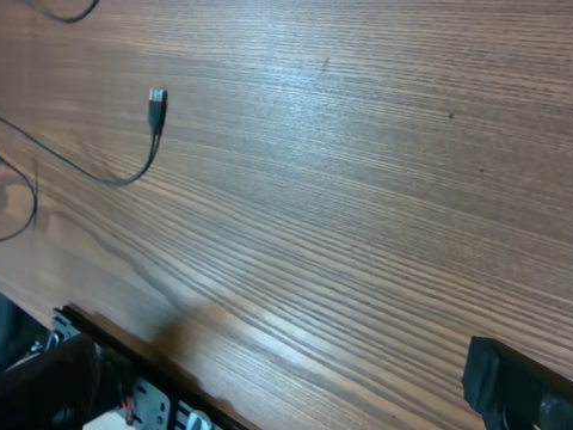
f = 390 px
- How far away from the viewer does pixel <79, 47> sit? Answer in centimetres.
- Maybe 48.9 centimetres.
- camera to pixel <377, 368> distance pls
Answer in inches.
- Its depth is about 12.5 inches.
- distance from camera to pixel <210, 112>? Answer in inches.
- Its depth is about 15.2 inches.
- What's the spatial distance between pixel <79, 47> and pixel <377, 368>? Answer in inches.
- approx 20.0 inches
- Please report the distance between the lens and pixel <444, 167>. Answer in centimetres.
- About 27.9 centimetres from the camera.
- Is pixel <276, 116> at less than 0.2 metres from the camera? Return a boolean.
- false
